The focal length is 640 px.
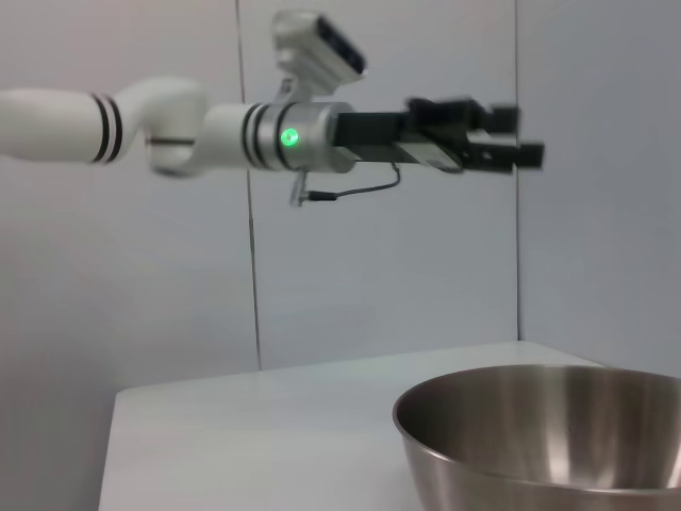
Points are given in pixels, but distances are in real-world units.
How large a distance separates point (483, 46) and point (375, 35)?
0.557 feet

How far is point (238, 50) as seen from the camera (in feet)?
2.851

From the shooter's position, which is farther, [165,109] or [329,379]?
[329,379]

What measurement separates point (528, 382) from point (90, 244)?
0.591m

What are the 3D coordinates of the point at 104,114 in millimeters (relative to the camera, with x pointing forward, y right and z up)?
(580, -217, 127)

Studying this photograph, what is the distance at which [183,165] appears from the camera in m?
0.643

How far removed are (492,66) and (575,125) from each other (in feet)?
0.554

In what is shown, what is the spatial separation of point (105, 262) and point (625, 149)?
0.676 meters

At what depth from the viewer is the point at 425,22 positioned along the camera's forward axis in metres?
0.943

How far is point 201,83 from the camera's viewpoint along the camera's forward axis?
0.861 meters

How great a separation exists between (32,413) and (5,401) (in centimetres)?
3.6

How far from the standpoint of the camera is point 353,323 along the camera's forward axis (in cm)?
94.5

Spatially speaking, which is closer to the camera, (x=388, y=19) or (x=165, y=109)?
(x=165, y=109)

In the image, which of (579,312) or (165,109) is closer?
(165,109)

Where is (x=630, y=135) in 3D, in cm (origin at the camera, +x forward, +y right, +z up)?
(79.3, 34.4, 14.8)

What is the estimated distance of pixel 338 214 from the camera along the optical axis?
36.46 inches

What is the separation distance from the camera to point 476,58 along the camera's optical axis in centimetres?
96.7

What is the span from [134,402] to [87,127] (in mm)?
394

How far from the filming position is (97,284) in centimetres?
85.1

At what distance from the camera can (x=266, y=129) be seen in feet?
1.932

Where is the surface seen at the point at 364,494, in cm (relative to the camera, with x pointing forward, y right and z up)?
(56.4, 1.5, -20.7)
